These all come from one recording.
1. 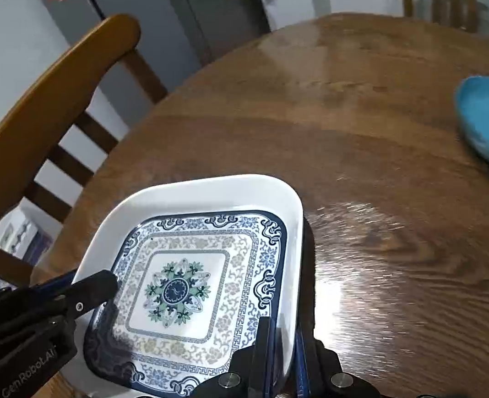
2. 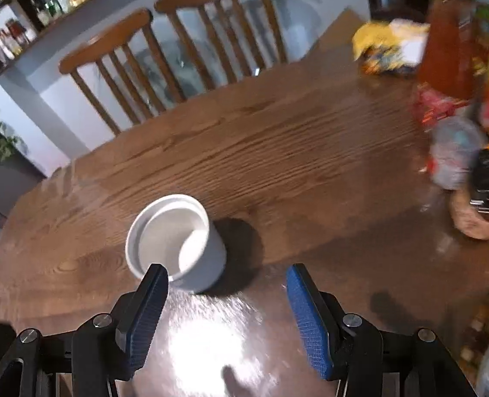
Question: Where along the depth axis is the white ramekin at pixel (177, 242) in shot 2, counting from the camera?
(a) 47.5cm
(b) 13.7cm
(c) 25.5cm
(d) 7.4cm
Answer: c

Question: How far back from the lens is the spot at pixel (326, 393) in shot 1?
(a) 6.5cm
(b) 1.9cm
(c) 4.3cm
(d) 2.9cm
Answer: a

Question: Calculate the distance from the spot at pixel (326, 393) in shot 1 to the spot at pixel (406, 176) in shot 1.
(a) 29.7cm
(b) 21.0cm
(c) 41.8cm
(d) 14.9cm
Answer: d

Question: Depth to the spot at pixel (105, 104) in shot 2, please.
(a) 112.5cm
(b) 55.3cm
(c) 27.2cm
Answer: a

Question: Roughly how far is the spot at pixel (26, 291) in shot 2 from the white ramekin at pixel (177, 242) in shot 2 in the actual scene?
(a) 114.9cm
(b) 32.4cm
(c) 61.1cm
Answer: b

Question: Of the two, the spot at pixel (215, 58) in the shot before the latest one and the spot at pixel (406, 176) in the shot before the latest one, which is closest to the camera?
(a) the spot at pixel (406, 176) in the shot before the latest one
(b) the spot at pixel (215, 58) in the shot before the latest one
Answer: a

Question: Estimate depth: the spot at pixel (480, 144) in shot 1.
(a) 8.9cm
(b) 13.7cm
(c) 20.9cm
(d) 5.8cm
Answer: b

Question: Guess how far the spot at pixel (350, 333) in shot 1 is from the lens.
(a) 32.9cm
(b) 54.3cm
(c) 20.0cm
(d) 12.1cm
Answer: d

